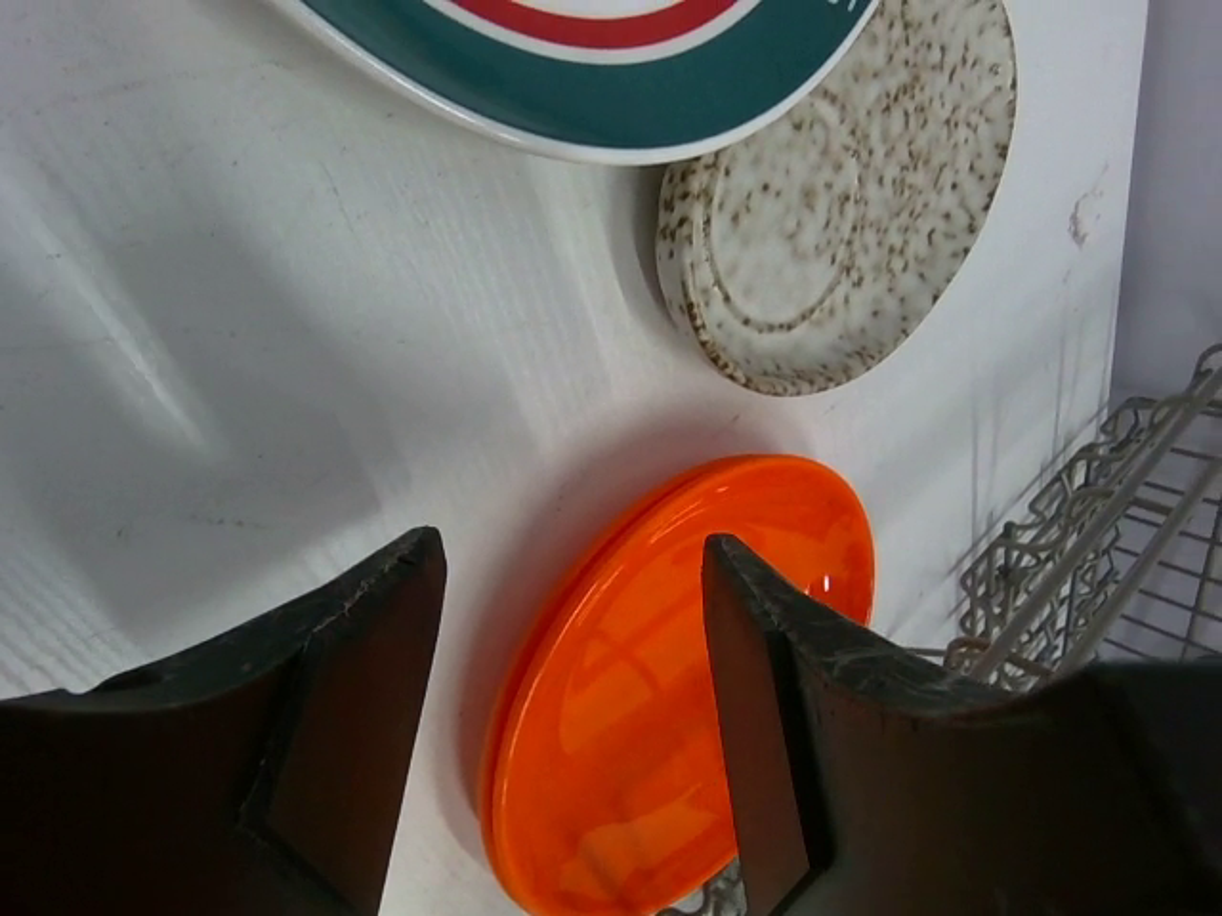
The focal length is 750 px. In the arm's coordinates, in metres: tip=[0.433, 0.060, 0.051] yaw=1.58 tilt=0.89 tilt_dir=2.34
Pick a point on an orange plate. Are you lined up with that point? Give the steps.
Orange plate: pixel (604, 815)
Where the gripper would land if it went straight down: (475, 501)
Offset right in the image ~ 0.033 m
Offset up in the image ~ -0.106 m
Image right, in the arm's axes = (cos(yaw), sin(yaw)) = (cos(1.58), sin(1.58)) = (-0.009, 1.000)
Image up, in the arm's axes = (-sin(yaw), cos(yaw)) = (-1.000, -0.009)
Move = offset right * image right + offset up * image up = 0.033 * (-0.009, 1.000) + (-0.106) * (-1.000, -0.009) = (0.106, 0.034) m
Goal = tip + move = (0.433, 0.060) + (0.106, 0.034) = (0.539, 0.094) m
Distance to move = sqrt(0.106**2 + 0.034**2) = 0.111 m
Lined up (within 0.02 m)? 0.111 >= 0.02, so no
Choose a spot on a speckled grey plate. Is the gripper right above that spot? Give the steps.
Speckled grey plate: pixel (816, 237)
Where the gripper would land if it went straight down: (475, 501)
Offset right in the image ~ 0.115 m
Offset up in the image ~ 0.057 m
Image right, in the arm's axes = (cos(yaw), sin(yaw)) = (cos(1.58), sin(1.58)) = (-0.009, 1.000)
Image up, in the arm's axes = (-sin(yaw), cos(yaw)) = (-1.000, -0.009)
Move = offset right * image right + offset up * image up = 0.115 * (-0.009, 1.000) + 0.057 * (-1.000, -0.009) = (-0.058, 0.114) m
Goal = tip + move = (0.433, 0.060) + (-0.058, 0.114) = (0.375, 0.174) m
Distance to move = sqrt((-0.058)**2 + 0.114**2) = 0.128 m
Lined up (within 0.02 m)? 0.128 >= 0.02, so no
